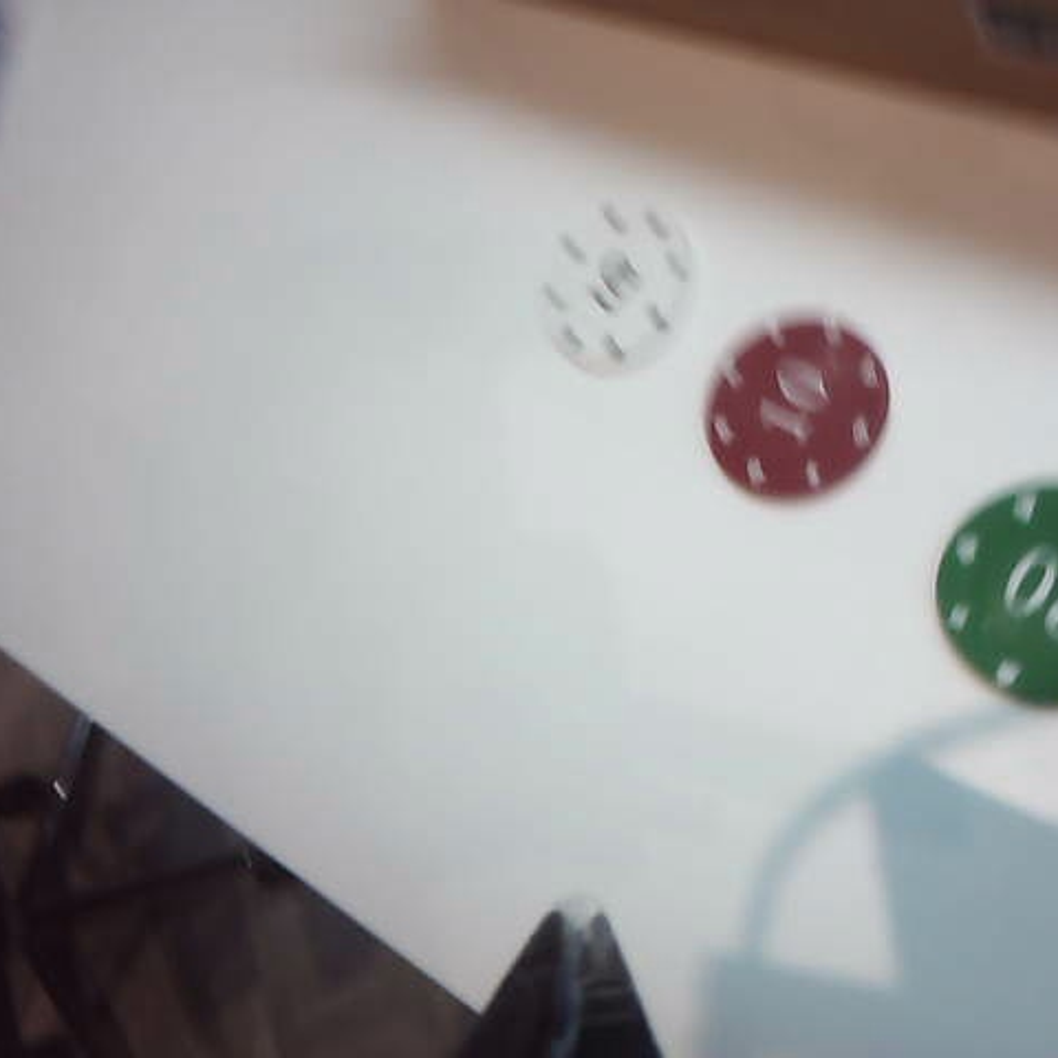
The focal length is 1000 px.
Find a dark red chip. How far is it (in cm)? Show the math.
Location: (796, 417)
Edge pixels: (719, 461), (875, 357)
Size in the image = √((875 - 719)² + (461 - 357)²) = 187 px
Physical size ≈ 3.8 cm
Depth = focal length × physical size / size in the image = 1000 × 3.8 / 187 = 20.3 cm
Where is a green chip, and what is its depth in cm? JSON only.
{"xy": [1056, 578], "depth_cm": 17.3}
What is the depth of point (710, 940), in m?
0.195
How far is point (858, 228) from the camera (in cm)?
20.6
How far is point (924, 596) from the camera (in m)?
0.186
